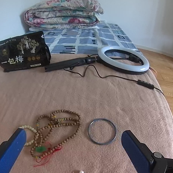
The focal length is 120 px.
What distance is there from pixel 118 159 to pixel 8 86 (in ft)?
1.416

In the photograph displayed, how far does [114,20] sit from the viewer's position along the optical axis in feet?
4.338

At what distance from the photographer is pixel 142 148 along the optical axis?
0.072 m

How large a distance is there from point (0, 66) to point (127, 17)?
1523 millimetres

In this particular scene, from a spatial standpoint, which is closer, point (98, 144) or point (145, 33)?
point (98, 144)

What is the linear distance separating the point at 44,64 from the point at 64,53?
12.9 cm

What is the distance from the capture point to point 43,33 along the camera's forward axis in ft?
1.231

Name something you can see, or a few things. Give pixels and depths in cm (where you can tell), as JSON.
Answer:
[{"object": "green pendant", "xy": [40, 149], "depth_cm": 21.1}, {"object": "dark bangle", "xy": [102, 131]}, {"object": "black snack bag", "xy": [23, 54], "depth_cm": 40.8}, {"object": "cream bead bracelet", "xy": [29, 135]}, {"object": "folded floral quilt", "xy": [64, 12], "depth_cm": 89.4}]

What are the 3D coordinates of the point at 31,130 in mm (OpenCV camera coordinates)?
(-134, 109, 245)

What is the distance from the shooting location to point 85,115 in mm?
290

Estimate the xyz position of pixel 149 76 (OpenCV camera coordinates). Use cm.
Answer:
(27.5, -5.0, 45.0)

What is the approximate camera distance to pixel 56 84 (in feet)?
1.236

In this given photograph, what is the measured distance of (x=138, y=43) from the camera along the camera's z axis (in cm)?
151.2

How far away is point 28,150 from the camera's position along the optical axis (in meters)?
0.206

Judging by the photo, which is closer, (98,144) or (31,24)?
(98,144)

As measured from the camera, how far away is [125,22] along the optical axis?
1330mm

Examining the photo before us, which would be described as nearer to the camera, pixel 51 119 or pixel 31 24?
pixel 51 119

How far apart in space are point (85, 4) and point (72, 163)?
1063 mm
